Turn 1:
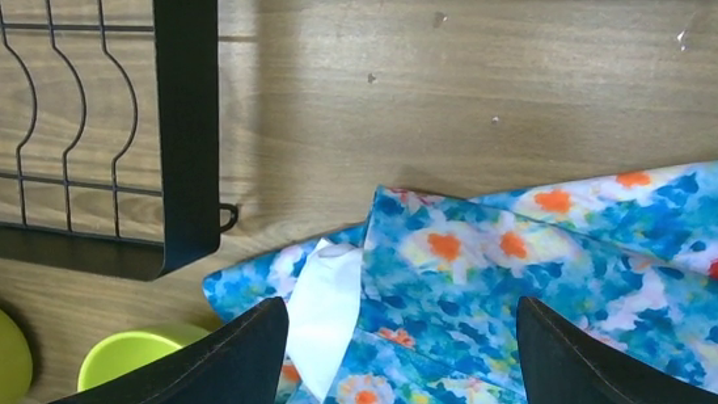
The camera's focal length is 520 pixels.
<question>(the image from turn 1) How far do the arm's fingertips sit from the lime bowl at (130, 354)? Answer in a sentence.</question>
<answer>Measured from the fingertips, the lime bowl at (130, 354) is 25.0 centimetres away.</answer>
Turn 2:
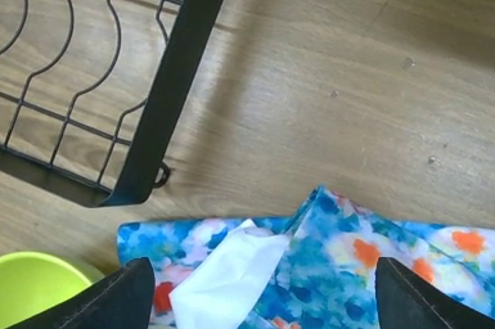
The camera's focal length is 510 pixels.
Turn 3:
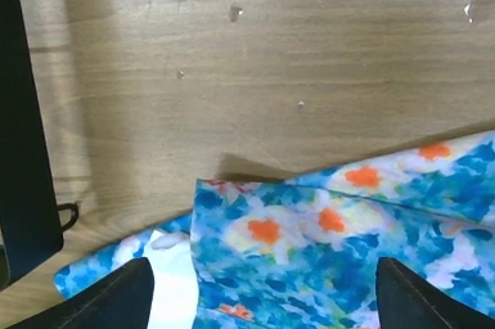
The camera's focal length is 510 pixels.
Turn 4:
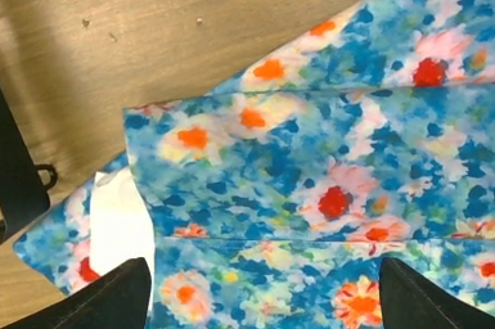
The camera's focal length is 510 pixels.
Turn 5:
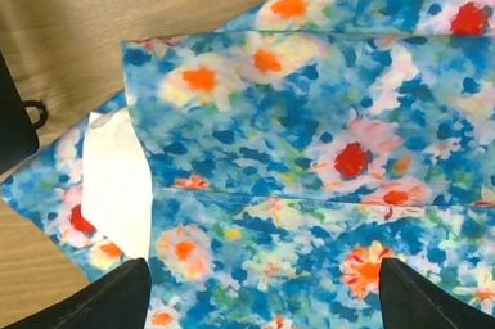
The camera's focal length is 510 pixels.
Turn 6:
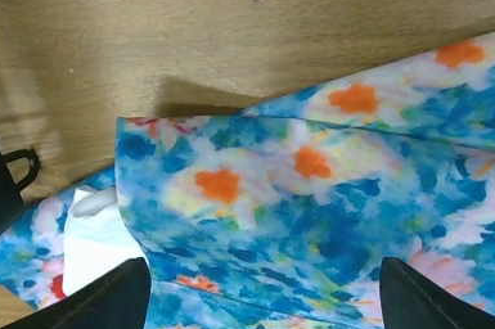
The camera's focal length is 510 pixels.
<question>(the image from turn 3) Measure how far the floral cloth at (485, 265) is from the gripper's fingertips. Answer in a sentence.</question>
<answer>The floral cloth at (485, 265) lies roughly 16.2 centimetres from the fingertips.</answer>
